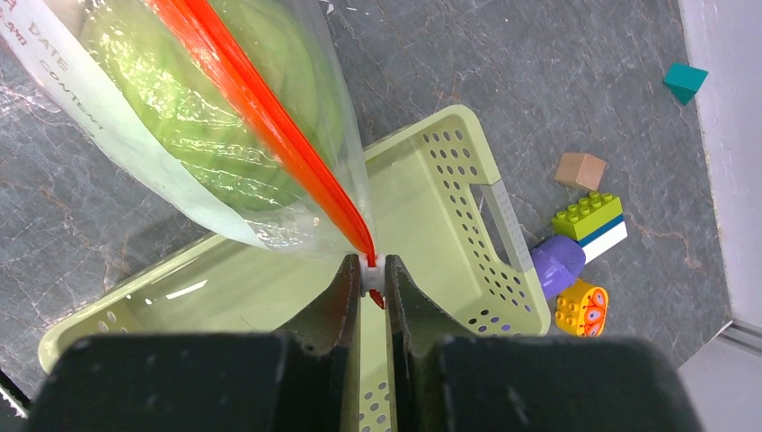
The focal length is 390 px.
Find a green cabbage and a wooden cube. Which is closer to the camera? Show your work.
Green cabbage: at (194, 123), depth ≈ 11.4 cm
Wooden cube: at (580, 166), depth ≈ 37.6 cm
Depths: 11.4 < 37.6
Closer to the camera: green cabbage
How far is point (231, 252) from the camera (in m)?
0.306
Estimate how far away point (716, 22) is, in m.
0.426
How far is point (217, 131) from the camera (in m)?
0.116
